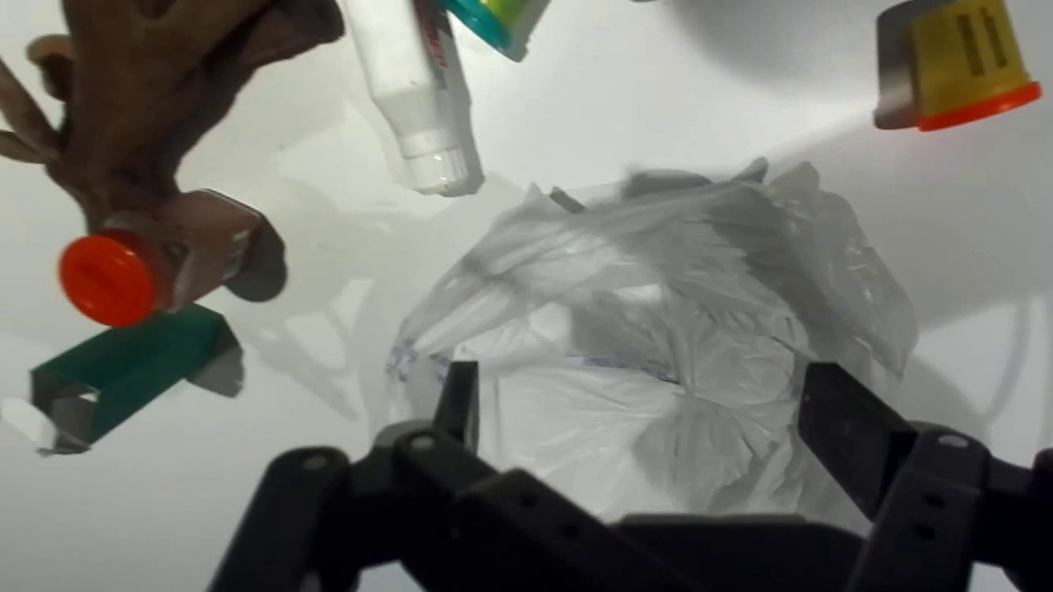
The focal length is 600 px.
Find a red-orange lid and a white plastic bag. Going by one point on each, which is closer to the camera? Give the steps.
Red-orange lid: at (108, 276), depth ≈ 27.4 cm
White plastic bag: at (645, 309), depth ≈ 37.5 cm
Compare the depths: 27.4 < 37.5
Closer: red-orange lid
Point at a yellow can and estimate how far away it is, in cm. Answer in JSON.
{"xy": [974, 83], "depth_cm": 26.2}
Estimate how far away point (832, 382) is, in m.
0.144
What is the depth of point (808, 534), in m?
0.093
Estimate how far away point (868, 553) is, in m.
0.078
